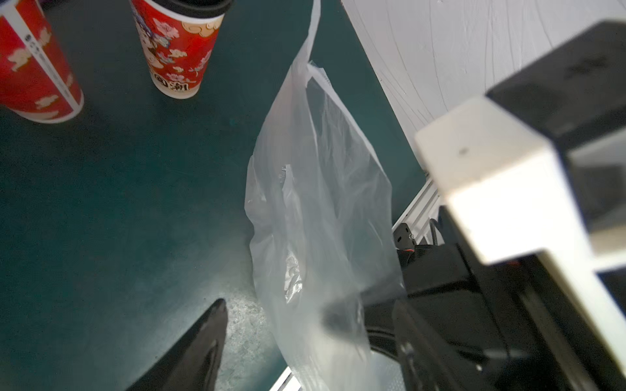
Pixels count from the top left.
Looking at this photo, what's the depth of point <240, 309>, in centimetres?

Somewhere near 31cm.

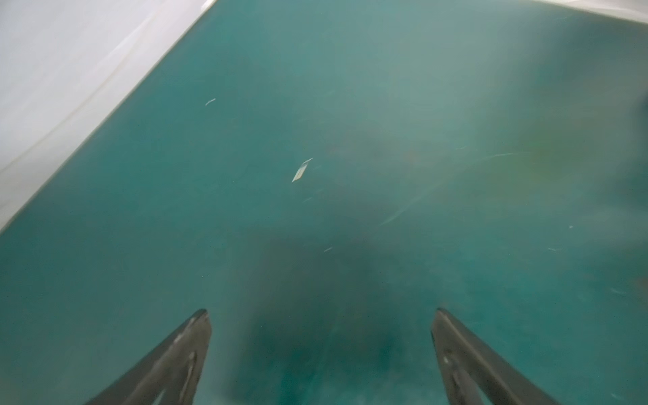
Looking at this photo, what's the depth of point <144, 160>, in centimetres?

Somewhere near 17cm.

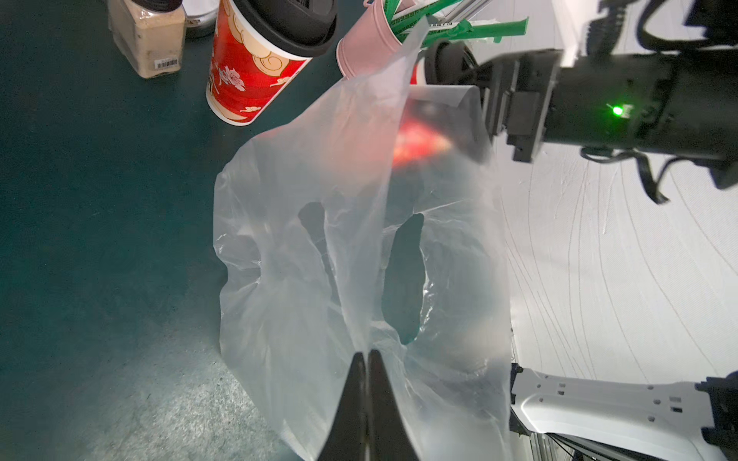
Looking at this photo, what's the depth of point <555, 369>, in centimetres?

Somewhere near 63cm.

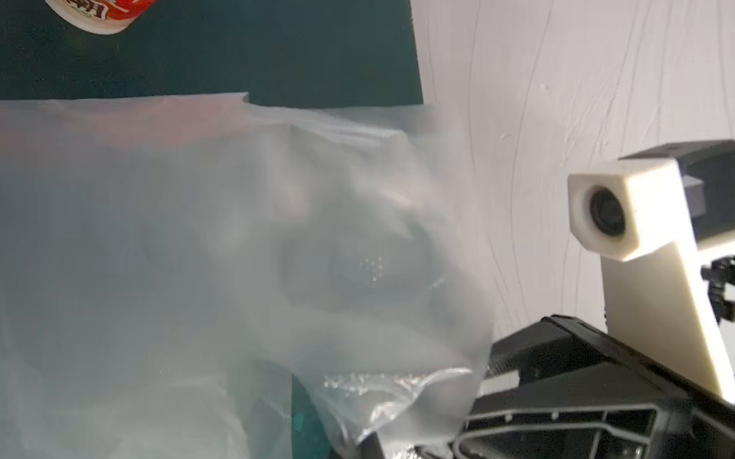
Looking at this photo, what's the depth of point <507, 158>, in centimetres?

Somewhere near 55cm.

